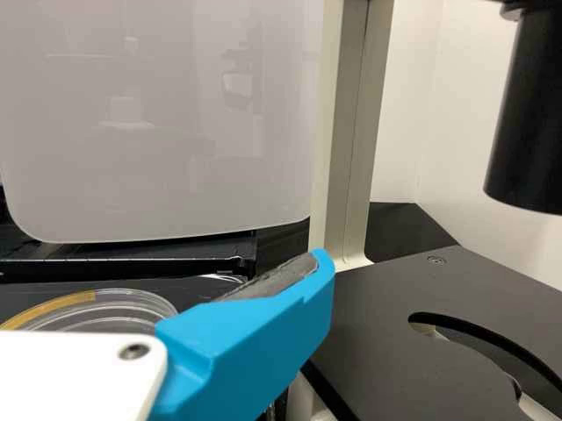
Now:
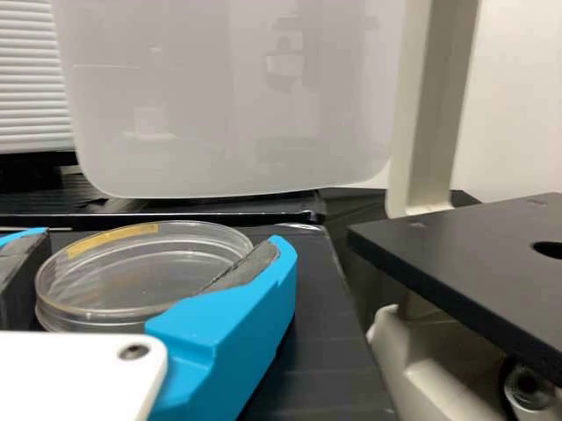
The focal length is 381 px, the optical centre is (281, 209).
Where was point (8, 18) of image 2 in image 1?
out of view
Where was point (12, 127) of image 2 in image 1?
out of view
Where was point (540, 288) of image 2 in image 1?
[388, 371]
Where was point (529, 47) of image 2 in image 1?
[444, 106]
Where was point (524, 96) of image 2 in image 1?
[442, 149]
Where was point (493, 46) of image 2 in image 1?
[416, 102]
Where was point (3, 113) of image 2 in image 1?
out of view
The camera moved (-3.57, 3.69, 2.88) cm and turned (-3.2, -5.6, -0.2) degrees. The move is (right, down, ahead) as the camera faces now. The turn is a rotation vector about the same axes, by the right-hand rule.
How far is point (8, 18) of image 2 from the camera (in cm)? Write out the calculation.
In image 1: out of view, so can't triangulate
Depth by eye ~ 31.9 cm
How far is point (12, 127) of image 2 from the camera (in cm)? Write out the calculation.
In image 1: out of view, so can't triangulate
Depth by eye ~ 35.4 cm
